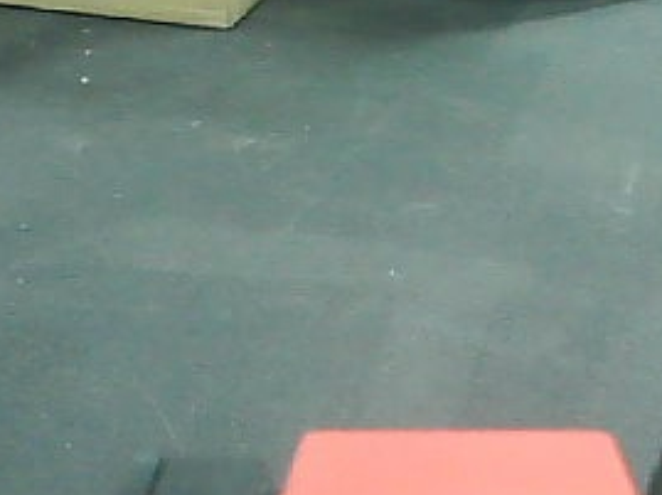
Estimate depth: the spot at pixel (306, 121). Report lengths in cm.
About 96.4 cm from the camera.
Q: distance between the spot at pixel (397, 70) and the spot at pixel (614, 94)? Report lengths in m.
Just about 0.192 m.
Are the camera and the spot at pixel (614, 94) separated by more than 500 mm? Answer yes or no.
Yes.
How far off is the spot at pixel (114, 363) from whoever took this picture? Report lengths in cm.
Estimated at 66.0 cm.
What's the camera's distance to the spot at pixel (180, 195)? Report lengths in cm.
It's 84.5 cm away.
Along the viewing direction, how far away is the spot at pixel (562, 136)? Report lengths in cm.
Approximately 94.2 cm.
